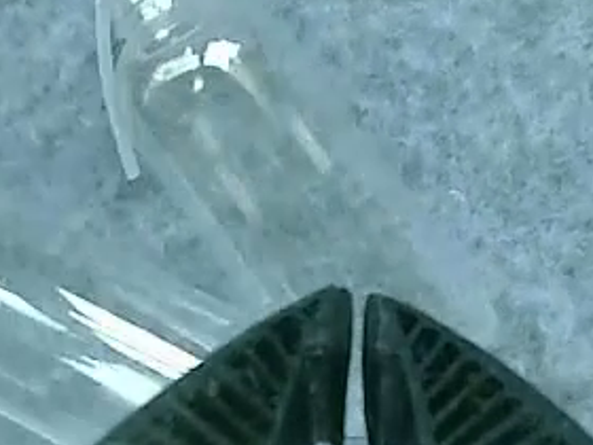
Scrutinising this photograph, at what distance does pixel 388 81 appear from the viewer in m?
0.224

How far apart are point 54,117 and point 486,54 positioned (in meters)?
0.104

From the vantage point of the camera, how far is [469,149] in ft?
0.728

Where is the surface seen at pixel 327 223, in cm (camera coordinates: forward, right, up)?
(22.8, 0.7, 0.0)

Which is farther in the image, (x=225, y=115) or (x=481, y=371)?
(x=225, y=115)

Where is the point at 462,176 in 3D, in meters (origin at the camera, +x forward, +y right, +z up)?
(0.223, 0.039, 0.011)

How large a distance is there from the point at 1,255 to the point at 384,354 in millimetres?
147

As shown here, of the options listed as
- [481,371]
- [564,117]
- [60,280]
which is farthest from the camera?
[60,280]

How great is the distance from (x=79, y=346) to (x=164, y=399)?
136 mm

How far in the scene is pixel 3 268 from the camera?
0.240 metres

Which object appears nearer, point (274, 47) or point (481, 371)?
point (481, 371)

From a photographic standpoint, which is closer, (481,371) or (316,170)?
(481,371)

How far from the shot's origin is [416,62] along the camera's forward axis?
222 mm

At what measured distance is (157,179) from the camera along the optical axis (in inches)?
9.19

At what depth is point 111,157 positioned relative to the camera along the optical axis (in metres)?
0.235

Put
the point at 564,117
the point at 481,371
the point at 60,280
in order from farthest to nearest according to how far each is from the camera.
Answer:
the point at 60,280 → the point at 564,117 → the point at 481,371

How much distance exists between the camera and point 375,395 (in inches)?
4.66

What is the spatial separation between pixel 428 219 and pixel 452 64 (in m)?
0.037

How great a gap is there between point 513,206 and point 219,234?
7.0 centimetres

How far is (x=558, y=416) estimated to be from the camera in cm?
10.3

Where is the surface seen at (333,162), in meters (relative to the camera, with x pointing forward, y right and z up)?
(0.227, 0.009, 0.014)

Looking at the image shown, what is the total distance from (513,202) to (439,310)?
0.102 feet

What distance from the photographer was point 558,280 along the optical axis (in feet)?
0.728
